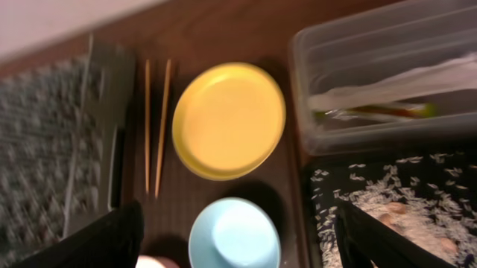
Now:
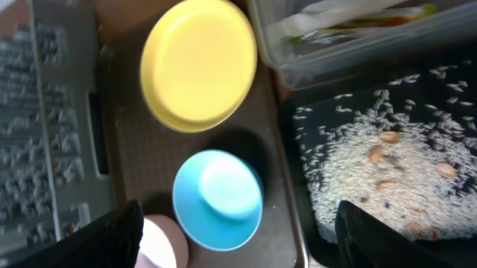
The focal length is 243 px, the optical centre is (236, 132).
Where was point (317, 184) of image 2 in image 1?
[329, 244]
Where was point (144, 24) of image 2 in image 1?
[181, 77]
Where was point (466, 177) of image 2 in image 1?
[466, 254]
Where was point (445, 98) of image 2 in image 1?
[444, 180]
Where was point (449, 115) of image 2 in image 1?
[448, 195]
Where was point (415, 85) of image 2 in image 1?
[418, 166]
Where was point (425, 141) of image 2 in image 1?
[429, 215]
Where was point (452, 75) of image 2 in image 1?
[448, 162]
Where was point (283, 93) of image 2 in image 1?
[303, 156]
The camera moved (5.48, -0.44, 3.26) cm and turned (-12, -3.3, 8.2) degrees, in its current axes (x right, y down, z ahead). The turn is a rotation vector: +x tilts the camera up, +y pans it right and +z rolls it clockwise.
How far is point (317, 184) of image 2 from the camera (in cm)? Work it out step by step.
Match in image 1: (329, 244)
Lens distortion: small
With the camera's turn undone = (329, 244) rotated by (12, 3.3, -8.2) degrees = (350, 175)
Shift in x = 350 - 317 = 33 px
Pixels from centre = 350 - 236 = 114 px
Depth = (focal length * move right - pixels from centre * move ahead) / shift = (243 * 5.48 - 114 * 3.26) / 33 = (1331.64 - 371.64) / 33 = 960 / 33 = 29.1 cm
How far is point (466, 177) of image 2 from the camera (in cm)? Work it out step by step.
Match in image 1: (466, 254)
Lens distortion: small
With the camera's turn undone = (466, 254) rotated by (12, 3.3, -8.2) degrees = (489, 167)
Shift in x = 489 - 466 = 23 px
Pixels from centre = 489 - 236 = 253 px
Depth = (focal length * move right - pixels from centre * move ahead) / shift = (243 * 5.48 - 253 * 3.26) / 23 = (1331.64 - 824.78) / 23 = 506.86 / 23 = 22.0 cm
